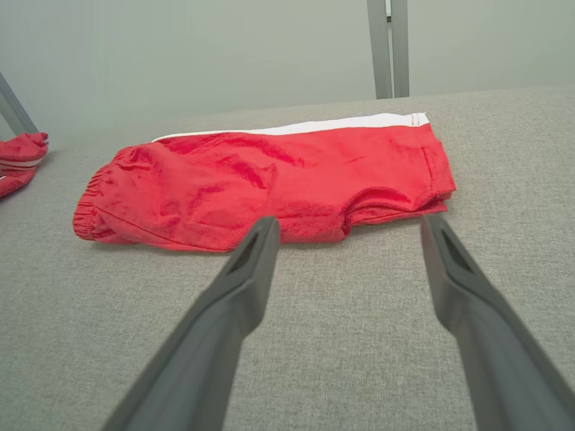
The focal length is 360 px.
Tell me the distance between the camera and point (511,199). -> The estimated depth of point (511,199) from the camera is 253 millimeters.
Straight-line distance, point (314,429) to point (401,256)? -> The real-world distance between point (314,429) and point (401,256) is approximately 116 millimeters.
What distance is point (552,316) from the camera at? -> The camera's distance to point (552,316) comes out to 185 millimeters.
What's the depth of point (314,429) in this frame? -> In this image, the depth of point (314,429) is roughly 187 millimeters.
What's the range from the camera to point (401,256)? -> The photo places point (401,256) at a depth of 239 millimeters.
